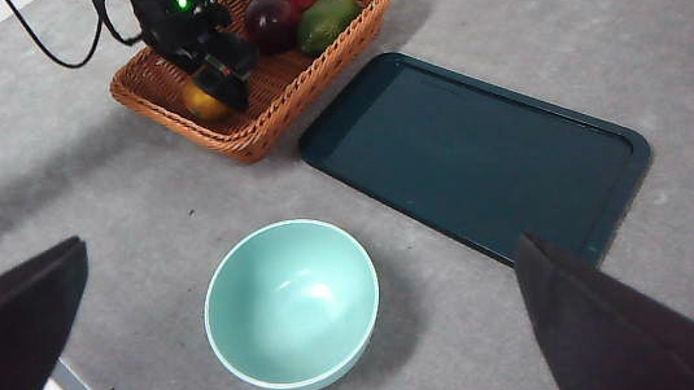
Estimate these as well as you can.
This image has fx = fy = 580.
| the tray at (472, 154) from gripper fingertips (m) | 0.412 |
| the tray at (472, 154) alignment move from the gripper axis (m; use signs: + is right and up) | [0.149, -0.145] |
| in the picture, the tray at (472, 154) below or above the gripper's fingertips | above |
